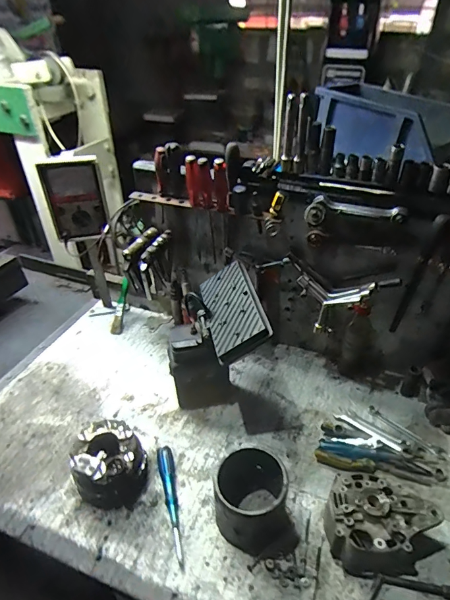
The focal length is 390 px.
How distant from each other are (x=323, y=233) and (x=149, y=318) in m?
0.540

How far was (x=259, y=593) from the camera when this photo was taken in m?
0.553

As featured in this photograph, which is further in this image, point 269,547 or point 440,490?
point 440,490

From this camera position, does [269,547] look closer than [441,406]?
Yes

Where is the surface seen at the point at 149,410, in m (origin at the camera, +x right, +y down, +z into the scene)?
(-0.157, 0.232, 0.823)

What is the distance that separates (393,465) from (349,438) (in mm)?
86

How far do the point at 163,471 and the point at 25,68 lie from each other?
3.718 ft

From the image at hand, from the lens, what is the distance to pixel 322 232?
2.423ft

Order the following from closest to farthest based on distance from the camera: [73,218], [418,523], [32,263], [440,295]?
1. [418,523]
2. [440,295]
3. [73,218]
4. [32,263]

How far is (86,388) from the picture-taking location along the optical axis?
87.3 cm

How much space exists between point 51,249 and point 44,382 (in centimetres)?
91.9

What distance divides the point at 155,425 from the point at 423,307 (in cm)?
57.8

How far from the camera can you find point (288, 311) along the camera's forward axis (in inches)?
35.98

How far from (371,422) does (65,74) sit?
1.259 m

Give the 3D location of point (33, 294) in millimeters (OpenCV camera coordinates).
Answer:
(-569, -16, 1190)

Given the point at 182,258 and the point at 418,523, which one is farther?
the point at 182,258

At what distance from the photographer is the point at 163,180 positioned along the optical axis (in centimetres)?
80.7

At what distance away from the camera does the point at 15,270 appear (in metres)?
1.090

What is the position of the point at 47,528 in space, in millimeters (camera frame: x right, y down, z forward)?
(-289, 373, 638)

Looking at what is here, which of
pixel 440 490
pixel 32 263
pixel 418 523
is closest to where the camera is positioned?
pixel 418 523

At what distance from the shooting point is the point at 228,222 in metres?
0.778

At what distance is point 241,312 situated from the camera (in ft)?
2.261

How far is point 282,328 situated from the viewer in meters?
0.952
